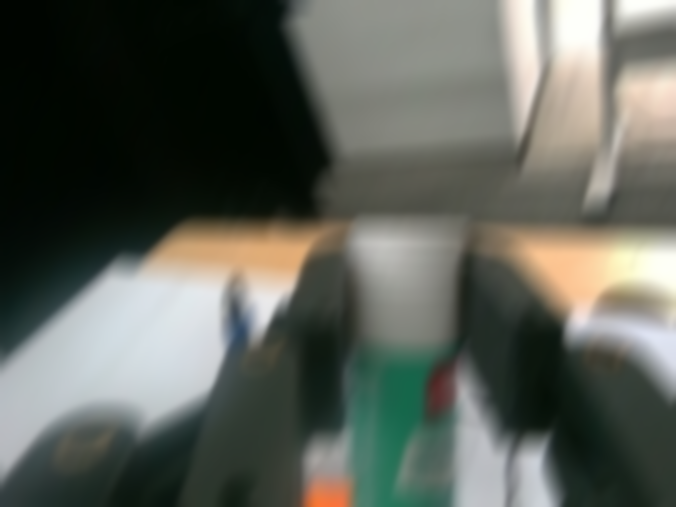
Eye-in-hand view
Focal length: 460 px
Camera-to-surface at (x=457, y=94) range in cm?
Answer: About 158.2 centimetres.
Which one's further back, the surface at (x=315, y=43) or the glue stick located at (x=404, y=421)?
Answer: The surface at (x=315, y=43).
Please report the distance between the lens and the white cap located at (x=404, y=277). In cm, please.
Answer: About 9.1 centimetres.
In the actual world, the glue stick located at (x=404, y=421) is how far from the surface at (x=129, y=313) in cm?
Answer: About 44.9 centimetres.
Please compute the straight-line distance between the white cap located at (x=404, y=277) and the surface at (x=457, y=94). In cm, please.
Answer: About 164.5 centimetres.
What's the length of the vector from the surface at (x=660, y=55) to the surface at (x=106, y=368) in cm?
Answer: About 154.8 centimetres.
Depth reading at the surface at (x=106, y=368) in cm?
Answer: About 41.9 centimetres.
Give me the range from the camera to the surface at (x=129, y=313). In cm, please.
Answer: About 47.7 centimetres.
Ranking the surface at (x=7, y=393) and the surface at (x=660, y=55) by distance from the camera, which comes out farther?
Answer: The surface at (x=660, y=55).
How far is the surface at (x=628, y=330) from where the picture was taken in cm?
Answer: About 26.4 centimetres.
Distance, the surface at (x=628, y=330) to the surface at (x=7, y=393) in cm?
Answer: About 51.8 centimetres.
